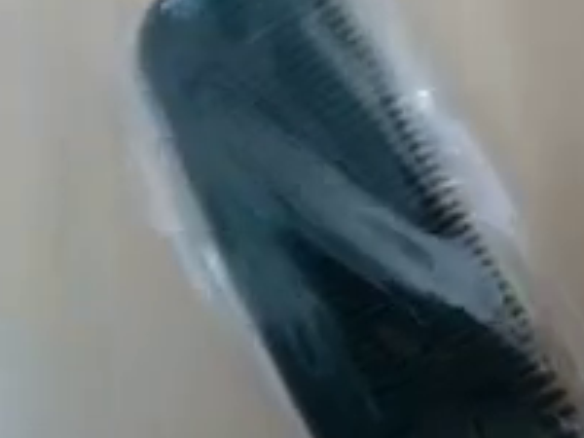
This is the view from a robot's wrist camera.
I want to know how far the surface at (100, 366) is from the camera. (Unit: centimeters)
The camera is 12.9 centimeters from the surface at (100, 366).

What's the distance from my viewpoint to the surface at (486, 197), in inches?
The surface at (486, 197) sits about 4.4 inches away.

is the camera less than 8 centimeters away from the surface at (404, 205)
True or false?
False.

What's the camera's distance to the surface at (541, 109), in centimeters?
11.1 centimeters, roughly.

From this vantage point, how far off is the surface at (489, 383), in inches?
4.3 inches, roughly.

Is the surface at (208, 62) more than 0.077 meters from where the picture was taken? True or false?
True.

